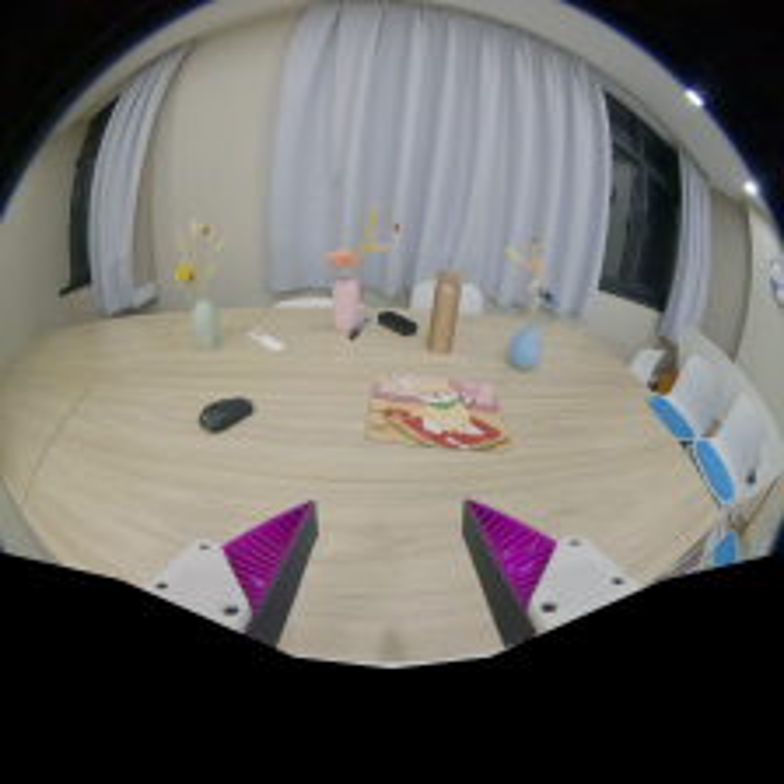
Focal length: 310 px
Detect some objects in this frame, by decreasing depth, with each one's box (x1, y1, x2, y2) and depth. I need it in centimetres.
1. white chair: [410, 280, 483, 315]; 139.8 cm
2. white chair: [630, 350, 665, 385]; 117.5 cm
3. pink vase: [332, 276, 360, 336]; 74.9 cm
4. white remote control: [248, 329, 284, 354]; 73.4 cm
5. blue vase: [508, 322, 539, 371]; 70.7 cm
6. brown bottle: [427, 270, 462, 354]; 69.9 cm
7. light green vase: [192, 298, 220, 350]; 63.3 cm
8. cartoon placemat: [368, 374, 511, 452]; 57.1 cm
9. black computer mouse: [200, 399, 252, 434]; 45.8 cm

